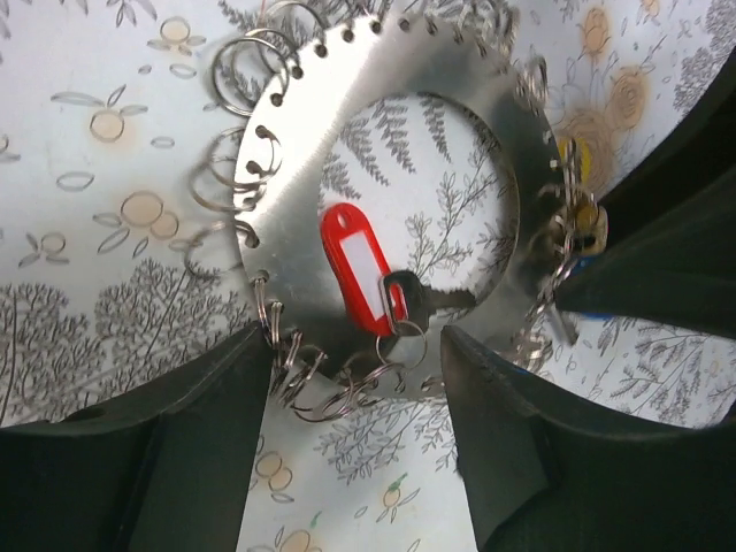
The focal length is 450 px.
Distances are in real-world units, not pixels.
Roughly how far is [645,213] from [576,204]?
28 millimetres

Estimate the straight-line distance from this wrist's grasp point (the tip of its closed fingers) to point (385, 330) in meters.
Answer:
0.02

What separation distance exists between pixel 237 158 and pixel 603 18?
18.7 centimetres

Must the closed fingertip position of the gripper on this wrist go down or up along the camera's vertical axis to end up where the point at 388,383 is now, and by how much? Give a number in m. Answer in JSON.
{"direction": "down", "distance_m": 0.022}

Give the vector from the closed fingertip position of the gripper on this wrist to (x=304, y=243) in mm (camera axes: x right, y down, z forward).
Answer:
(-17, -30, 3)

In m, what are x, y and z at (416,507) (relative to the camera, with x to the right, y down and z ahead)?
(0.025, 0.098, 0.194)

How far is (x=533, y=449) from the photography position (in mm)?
70

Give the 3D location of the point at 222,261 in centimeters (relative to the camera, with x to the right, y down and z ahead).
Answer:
(-4.3, -0.6, 14.3)

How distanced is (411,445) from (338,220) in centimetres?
9.9

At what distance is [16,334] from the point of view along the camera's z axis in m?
0.12

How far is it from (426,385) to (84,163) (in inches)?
5.49

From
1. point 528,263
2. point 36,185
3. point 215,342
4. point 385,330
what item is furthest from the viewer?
point 528,263

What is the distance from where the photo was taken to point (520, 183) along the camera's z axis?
19.1cm

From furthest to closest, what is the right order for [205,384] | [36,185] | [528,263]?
[528,263] → [36,185] → [205,384]

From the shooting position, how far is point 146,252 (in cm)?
13.3

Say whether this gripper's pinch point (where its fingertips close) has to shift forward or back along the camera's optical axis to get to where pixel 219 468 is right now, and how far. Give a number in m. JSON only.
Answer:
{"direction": "back", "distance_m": 0.053}

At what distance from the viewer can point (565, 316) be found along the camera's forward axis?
22.2 cm

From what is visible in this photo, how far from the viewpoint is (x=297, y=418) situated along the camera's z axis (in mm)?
162

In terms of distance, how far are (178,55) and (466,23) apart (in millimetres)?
110

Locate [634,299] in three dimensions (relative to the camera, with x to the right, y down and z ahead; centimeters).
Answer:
(10.3, 0.7, 16.7)

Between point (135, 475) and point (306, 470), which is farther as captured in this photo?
point (306, 470)

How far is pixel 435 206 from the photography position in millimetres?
178

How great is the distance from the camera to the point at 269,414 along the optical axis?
0.514 ft

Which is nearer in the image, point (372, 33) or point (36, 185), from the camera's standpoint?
point (36, 185)

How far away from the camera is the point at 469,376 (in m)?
0.11

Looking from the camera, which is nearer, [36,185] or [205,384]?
[205,384]

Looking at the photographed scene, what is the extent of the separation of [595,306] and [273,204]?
0.13 metres
